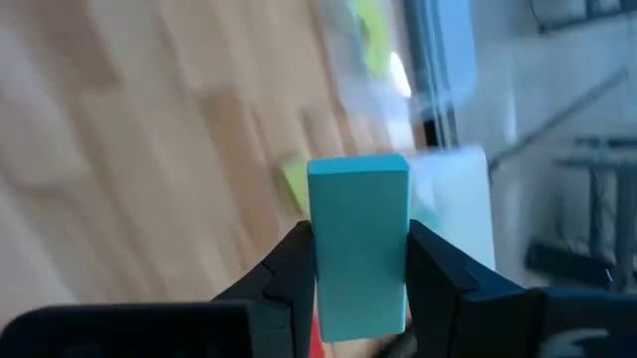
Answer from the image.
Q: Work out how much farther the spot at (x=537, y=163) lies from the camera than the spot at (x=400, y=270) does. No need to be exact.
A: Around 263cm, I think.
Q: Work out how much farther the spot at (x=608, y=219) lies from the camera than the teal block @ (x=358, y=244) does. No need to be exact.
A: Around 290cm, I think.
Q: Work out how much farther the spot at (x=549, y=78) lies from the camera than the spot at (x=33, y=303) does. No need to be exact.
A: Around 245cm, I think.
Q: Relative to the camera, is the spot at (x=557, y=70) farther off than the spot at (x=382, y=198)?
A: Yes.
